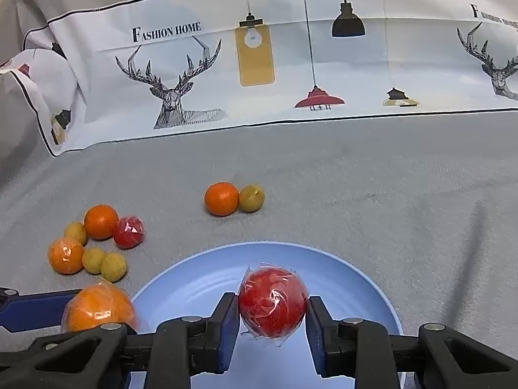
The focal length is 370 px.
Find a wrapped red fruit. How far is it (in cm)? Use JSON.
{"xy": [273, 303], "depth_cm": 13.7}
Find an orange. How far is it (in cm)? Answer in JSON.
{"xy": [100, 308], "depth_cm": 16.6}
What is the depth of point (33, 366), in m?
0.07
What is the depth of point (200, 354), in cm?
9.4
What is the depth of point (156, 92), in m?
0.62
